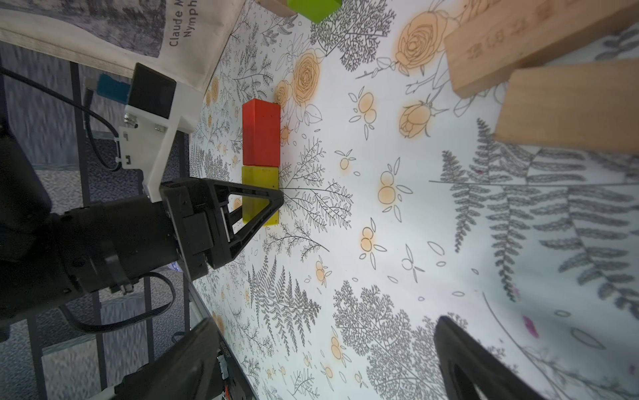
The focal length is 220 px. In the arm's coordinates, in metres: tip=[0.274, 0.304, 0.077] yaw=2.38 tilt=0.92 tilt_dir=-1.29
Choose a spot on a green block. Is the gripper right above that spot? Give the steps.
Green block: at (320, 13)
Spot straight below the gripper: (404, 285)
Error right in the picture ≈ -0.068 m
Error up in the picture ≈ 0.183 m
Picture right, in the arm's axes = (cos(yaw), sin(yaw)) = (cos(2.38), sin(2.38)) = (-0.724, 0.690)
Picture up, in the arm's axes = (-sin(yaw), cos(yaw)) = (-0.690, -0.724)
Move = error right × picture right + error up × picture up = -0.068 × (-0.724, 0.690) + 0.183 × (-0.690, -0.724) = (-0.077, -0.179) m
Target = tip + move = (0.274, 0.304) + (-0.077, -0.179) = (0.197, 0.125) m
Length of the move = √((-0.077)² + (-0.179)²) = 0.195 m
Lined up (within 0.02 m)? 0.195 ≥ 0.02, so no
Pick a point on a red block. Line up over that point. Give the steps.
Red block: at (260, 113)
Spot straight below the gripper: (404, 285)
Error right in the picture ≈ -0.140 m
Error up in the picture ≈ 0.125 m
Picture right, in the arm's axes = (cos(yaw), sin(yaw)) = (cos(2.38), sin(2.38)) = (-0.724, 0.690)
Picture up, in the arm's axes = (-sin(yaw), cos(yaw)) = (-0.690, -0.724)
Move = error right × picture right + error up × picture up = -0.140 × (-0.724, 0.690) + 0.125 × (-0.690, -0.724) = (0.015, -0.187) m
Target = tip + move = (0.274, 0.304) + (0.015, -0.187) = (0.289, 0.117) m
Length of the move = √(0.015² + (-0.187)²) = 0.188 m
Lined up before the move (within 0.02 m)? 0.188 ≥ 0.02, so no
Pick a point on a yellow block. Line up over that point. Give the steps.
Yellow block: at (263, 177)
Spot straight below the gripper: (404, 285)
Error right in the picture ≈ -0.145 m
Error up in the picture ≈ 0.066 m
Picture right, in the arm's axes = (cos(yaw), sin(yaw)) = (cos(2.38), sin(2.38)) = (-0.724, 0.690)
Picture up, in the arm's axes = (-sin(yaw), cos(yaw)) = (-0.690, -0.724)
Move = error right × picture right + error up × picture up = -0.145 × (-0.724, 0.690) + 0.066 × (-0.690, -0.724) = (0.059, -0.148) m
Target = tip + move = (0.274, 0.304) + (0.059, -0.148) = (0.333, 0.156) m
Length of the move = √(0.059² + (-0.148)²) = 0.159 m
Lined up before the move (within 0.02 m)? 0.159 ≥ 0.02, so no
